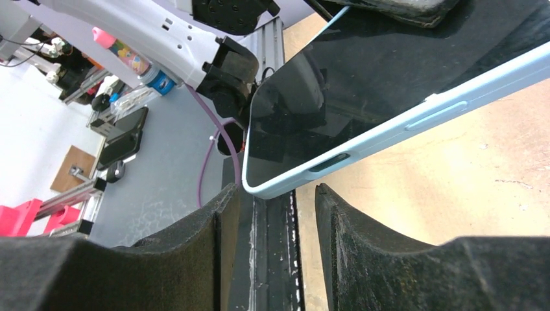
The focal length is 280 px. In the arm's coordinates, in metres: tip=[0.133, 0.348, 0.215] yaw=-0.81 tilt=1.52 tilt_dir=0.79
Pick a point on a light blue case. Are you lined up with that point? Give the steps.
Light blue case: pixel (526, 70)
Where the gripper would land if lowered straight down: (277, 188)
Offset right in the picture ≈ 0.100 m
Offset up in the picture ≈ -0.014 m (as if seen from straight overhead; perspective puts the point's pixel above the landing spot)
Picture right, in the arm's axes = (cos(yaw), sin(yaw)) = (cos(-0.81), sin(-0.81)) = (0.689, -0.724)
Picture up, in the arm's axes = (-sin(yaw), cos(yaw)) = (0.724, 0.689)
Move = offset right × picture right + offset up × picture up = 0.100 × (0.689, -0.724) + (-0.014) × (0.724, 0.689) = (0.059, -0.082) m
Goal = tip + move = (0.133, 0.348) + (0.059, -0.082) = (0.192, 0.266) m
Length of the move = √(0.059² + (-0.082)²) = 0.101 m
Lined up (within 0.02 m)? 0.101 ≥ 0.02, so no
